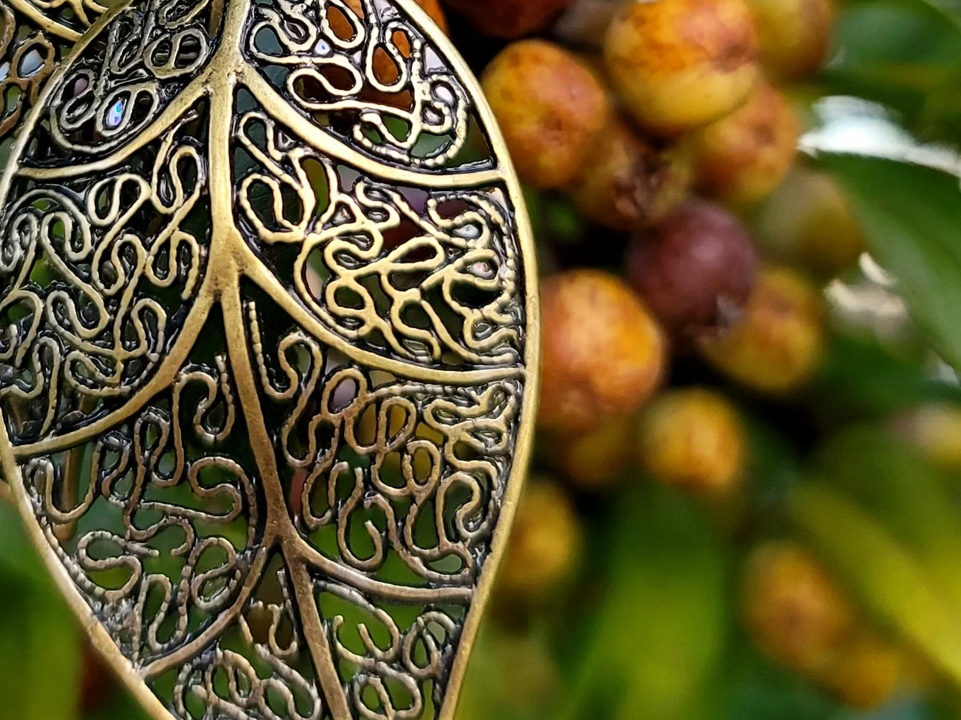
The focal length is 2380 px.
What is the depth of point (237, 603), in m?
0.125
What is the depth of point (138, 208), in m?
0.125
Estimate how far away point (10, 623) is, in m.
0.182
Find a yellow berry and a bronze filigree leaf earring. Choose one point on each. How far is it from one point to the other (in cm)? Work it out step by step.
Yellow berry: at (594, 353), depth: about 15.2 cm
Bronze filigree leaf earring: at (274, 365), depth: about 12.4 cm
Difference across the image: about 2.0 cm
Depth difference = 15.2 - 12.4 = 2.8 cm
Distance = sqrt(difference across the image^2 + depth difference^2) = sqrt(2.0^2 + 2.8^2) = 3.4 cm
